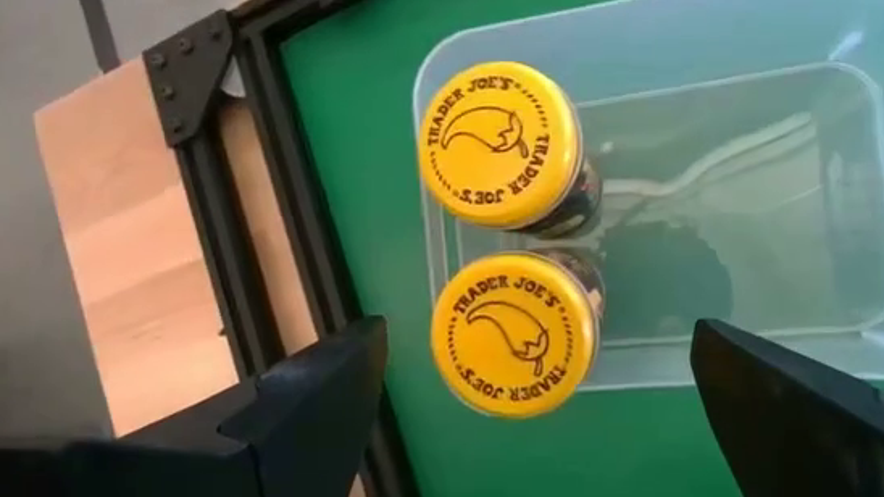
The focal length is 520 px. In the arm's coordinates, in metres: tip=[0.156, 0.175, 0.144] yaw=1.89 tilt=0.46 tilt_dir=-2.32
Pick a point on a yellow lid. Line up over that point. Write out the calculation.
Yellow lid: pixel (500, 152)
Where the gripper would land: (549, 327)
Gap right in the image ≈ -0.013 m
Gap up in the image ≈ 0.052 m
Image right, in the arm's axes = (cos(yaw), sin(yaw)) = (cos(1.89), sin(1.89)) = (-0.314, 0.949)
Image up, in the arm's axes = (-sin(yaw), cos(yaw)) = (-0.949, -0.314)
Move = gap right · image right + gap up · image up = -0.013 · (-0.314, 0.949) + 0.052 · (-0.949, -0.314) = (-0.045, -0.029) m
New position = tip + move = (0.156, 0.175) + (-0.045, -0.029) = (0.111, 0.146) m
Distance to move = √((-0.045)² + (-0.029)²) = 0.054 m
Lined up to begin with (within 0.02 m)? 0.054 ≥ 0.02, so no
